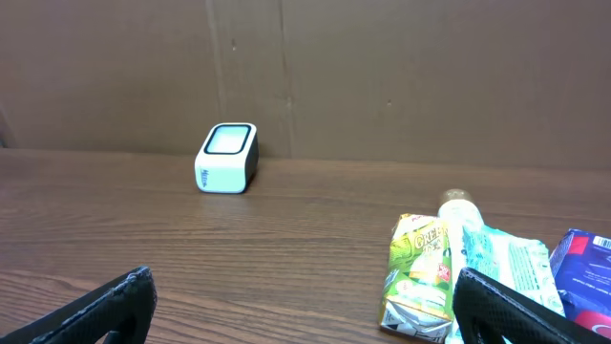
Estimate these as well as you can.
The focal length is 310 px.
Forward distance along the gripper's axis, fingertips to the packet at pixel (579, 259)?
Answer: 14.9 cm ahead.
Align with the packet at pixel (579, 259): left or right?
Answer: Right, no doubt.
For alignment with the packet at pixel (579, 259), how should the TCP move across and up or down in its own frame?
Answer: It's 24.9 cm right and 11.7 cm down in the gripper's frame.
